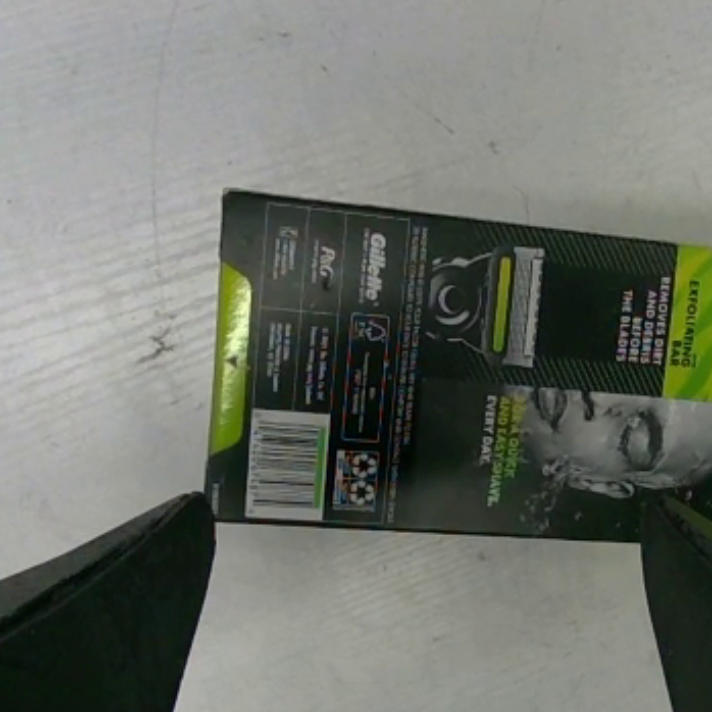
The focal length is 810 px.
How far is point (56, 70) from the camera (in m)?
0.261
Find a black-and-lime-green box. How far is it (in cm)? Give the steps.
Location: (441, 374)
Endpoints: (492, 533), (510, 225)
Size in the image = sqrt((510 - 492)^2 + (533 - 225)^2) = 309 px
Real size: about 9.4 cm
Depth = focal length * real size / size in the image = 810 * 9.4 / 309 = 24.6 cm
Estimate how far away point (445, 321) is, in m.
0.238
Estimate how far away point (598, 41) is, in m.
0.293
